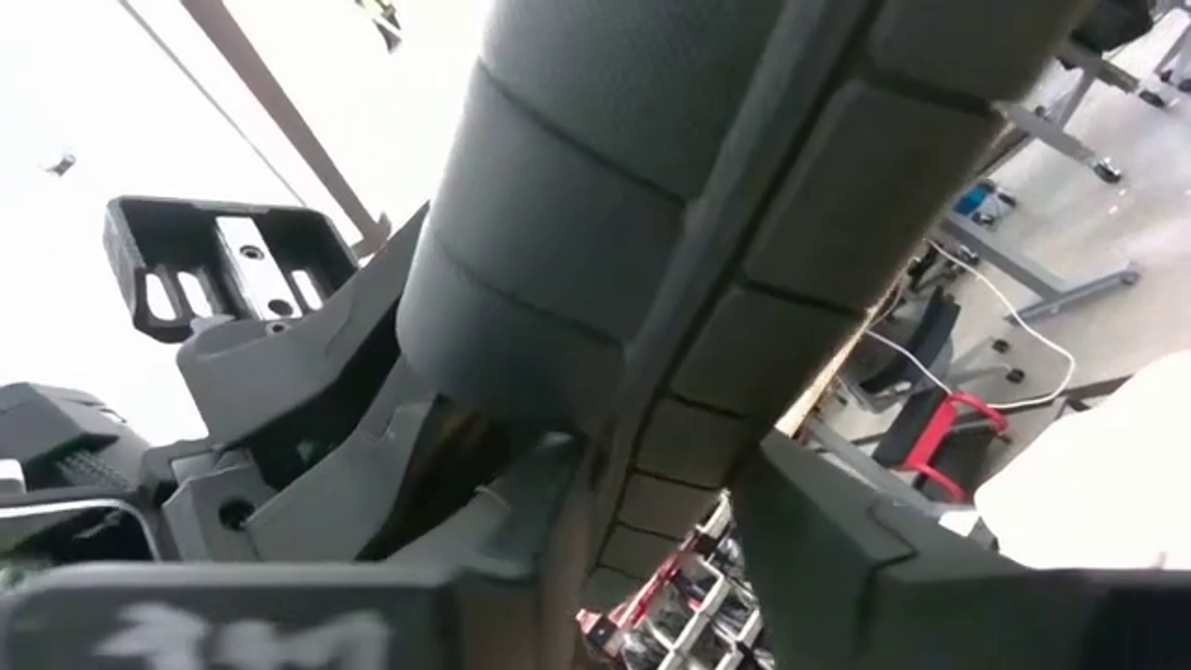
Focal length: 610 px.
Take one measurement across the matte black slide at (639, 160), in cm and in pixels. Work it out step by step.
Physical size ~ 5.6 cm
Endpoints: (484, 46), (860, 323)
Size in pixels = sqrt((860 - 484)**2 + (323 - 46)**2) = 467 px
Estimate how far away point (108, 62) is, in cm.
176.3
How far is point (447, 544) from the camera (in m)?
0.06
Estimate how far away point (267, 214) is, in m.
0.16
